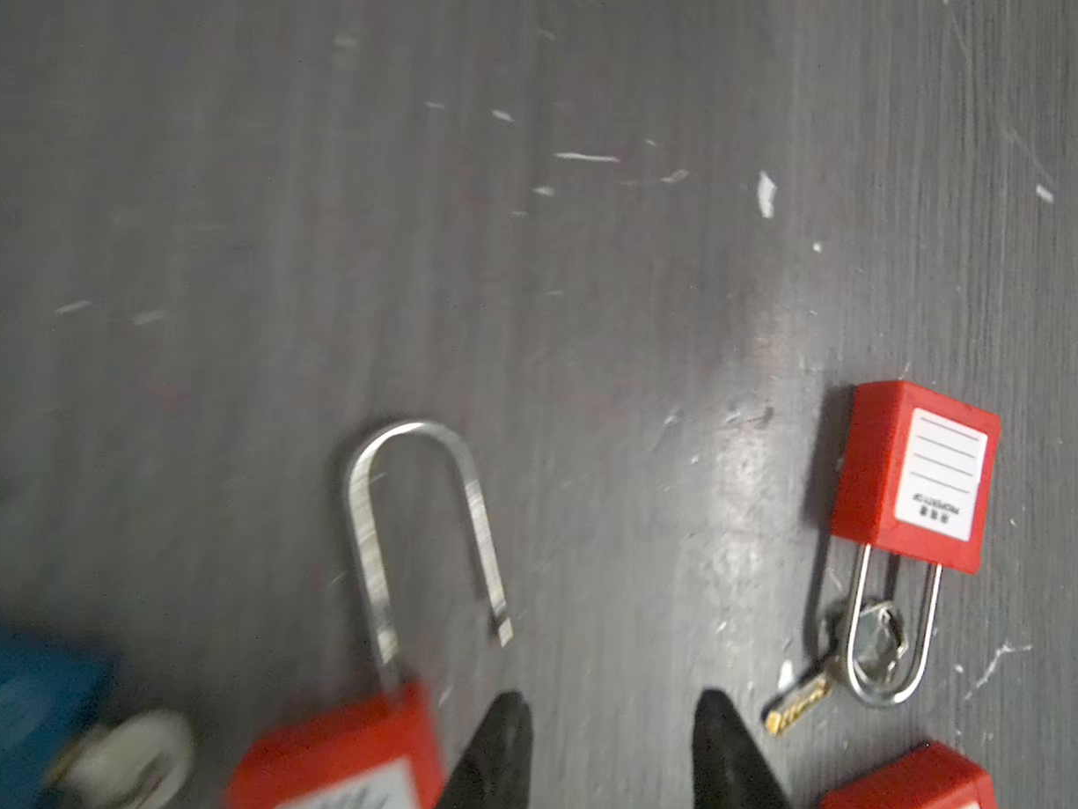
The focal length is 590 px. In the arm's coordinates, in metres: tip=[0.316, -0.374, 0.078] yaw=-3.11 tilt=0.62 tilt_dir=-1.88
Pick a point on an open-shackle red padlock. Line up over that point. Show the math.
Open-shackle red padlock: pixel (334, 802)
Going straight down, the gripper lands at: (545, 626)
Error right in the picture: about -0.047 m
Error up in the picture: about -0.026 m
Picture right, in the arm's axes = (cos(yaw), sin(yaw)) = (cos(-3.11), sin(-3.11)) = (-1.000, -0.032)
Picture up, in the arm's axes = (-sin(yaw), cos(yaw)) = (0.032, -1.000)
Move = error right * picture right + error up * picture up = -0.047 * (-1.000, -0.032) + (-0.026) * (0.032, -1.000) = (0.046, 0.028) m
New position = tip + move = (0.316, -0.374) + (0.046, 0.028) = (0.362, -0.346) m
Length of the move = sqrt(0.046^2 + 0.028^2) = 0.054 m
Lined up to begin with (within 0.02 m)? 0.054 >= 0.02, so no
